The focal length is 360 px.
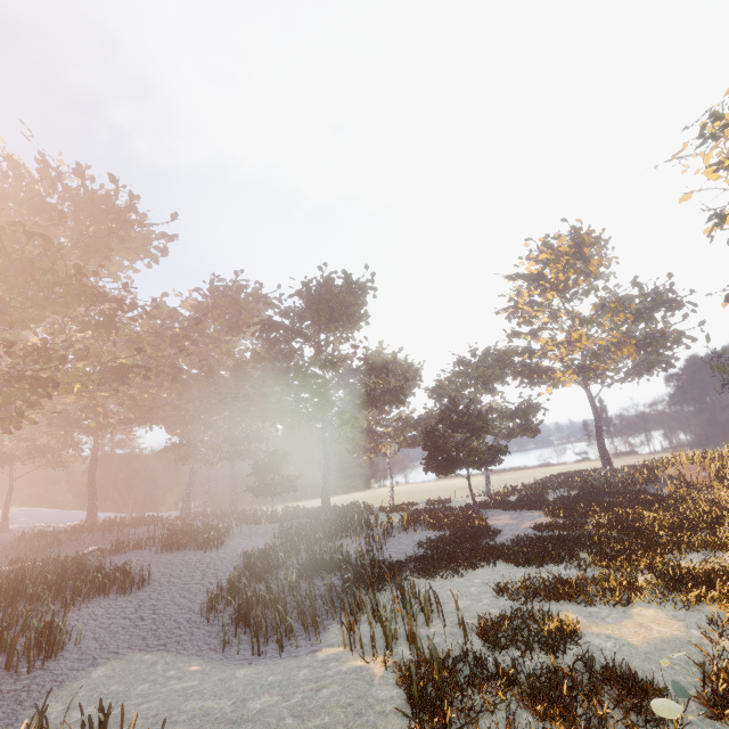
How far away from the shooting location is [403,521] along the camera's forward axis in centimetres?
2684

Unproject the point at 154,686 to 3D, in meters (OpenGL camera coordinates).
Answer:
(-6.18, -9.46, -10.72)

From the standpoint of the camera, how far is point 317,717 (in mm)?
7934

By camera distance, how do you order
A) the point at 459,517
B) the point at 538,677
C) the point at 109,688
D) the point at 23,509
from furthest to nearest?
the point at 23,509, the point at 459,517, the point at 109,688, the point at 538,677

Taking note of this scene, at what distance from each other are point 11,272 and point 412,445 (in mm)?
44271

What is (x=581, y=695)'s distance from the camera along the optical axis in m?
7.26

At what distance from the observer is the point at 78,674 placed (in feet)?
37.9

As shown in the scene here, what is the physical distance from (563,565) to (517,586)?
298cm

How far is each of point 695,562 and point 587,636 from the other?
7.75 m

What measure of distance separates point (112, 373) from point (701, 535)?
41.7 m

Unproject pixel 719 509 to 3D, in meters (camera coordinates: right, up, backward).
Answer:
(19.04, -7.79, -19.56)

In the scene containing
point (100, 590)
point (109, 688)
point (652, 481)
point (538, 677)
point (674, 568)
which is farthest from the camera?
point (652, 481)

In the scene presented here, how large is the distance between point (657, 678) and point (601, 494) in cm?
2473

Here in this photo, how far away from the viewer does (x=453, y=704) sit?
7770 millimetres

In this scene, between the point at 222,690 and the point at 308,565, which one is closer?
the point at 222,690

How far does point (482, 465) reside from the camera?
29.6 meters

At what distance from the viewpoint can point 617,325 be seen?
44.1m

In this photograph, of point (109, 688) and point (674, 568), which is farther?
point (674, 568)

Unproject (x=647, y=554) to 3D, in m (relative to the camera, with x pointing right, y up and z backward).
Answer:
(11.50, -7.71, -14.81)

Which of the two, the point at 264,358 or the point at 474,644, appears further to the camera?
the point at 264,358

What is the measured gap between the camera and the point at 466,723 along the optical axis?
7.00 m

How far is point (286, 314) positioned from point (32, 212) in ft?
68.0

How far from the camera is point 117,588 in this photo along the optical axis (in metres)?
19.6
